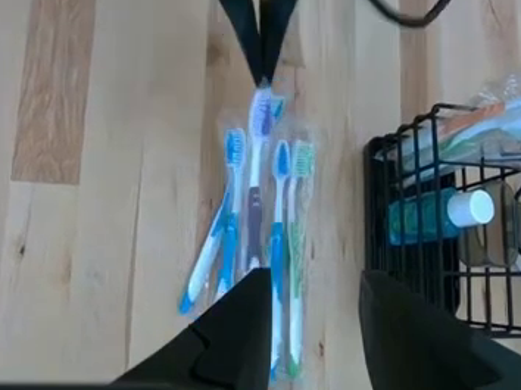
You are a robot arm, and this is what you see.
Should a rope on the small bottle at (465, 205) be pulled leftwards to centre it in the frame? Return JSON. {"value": "yes"}
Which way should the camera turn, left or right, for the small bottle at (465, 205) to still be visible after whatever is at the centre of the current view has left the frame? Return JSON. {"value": "right"}
